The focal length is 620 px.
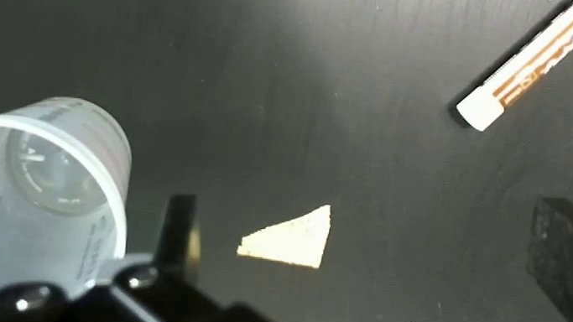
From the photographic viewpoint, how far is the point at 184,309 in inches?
4.10

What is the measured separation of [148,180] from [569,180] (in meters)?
0.243

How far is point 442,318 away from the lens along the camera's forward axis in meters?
0.387

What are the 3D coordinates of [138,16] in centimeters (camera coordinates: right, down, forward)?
(-7.8, -7.6, 31.6)

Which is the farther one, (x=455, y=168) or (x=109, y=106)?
(x=455, y=168)

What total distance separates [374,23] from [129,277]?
249 millimetres

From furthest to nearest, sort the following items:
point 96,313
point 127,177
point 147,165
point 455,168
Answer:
point 455,168, point 147,165, point 127,177, point 96,313

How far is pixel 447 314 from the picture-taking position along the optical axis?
387 mm

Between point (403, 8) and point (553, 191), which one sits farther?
point (553, 191)

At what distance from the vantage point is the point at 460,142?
355 mm

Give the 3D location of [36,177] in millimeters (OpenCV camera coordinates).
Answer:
(-138, 9, 333)

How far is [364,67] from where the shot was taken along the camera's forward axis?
33.6cm

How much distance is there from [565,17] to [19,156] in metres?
0.298

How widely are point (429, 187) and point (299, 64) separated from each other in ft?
0.343

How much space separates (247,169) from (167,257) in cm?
22.2

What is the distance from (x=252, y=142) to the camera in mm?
341

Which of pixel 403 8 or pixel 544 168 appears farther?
pixel 544 168

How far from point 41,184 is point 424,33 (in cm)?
22.5

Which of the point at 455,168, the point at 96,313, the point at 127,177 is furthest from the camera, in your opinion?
the point at 455,168

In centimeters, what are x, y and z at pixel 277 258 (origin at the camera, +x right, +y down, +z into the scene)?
(-0.6, 5.7, 36.2)

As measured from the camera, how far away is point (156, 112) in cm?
33.1

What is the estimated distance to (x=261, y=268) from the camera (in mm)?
363

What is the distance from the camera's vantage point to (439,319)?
0.387 m
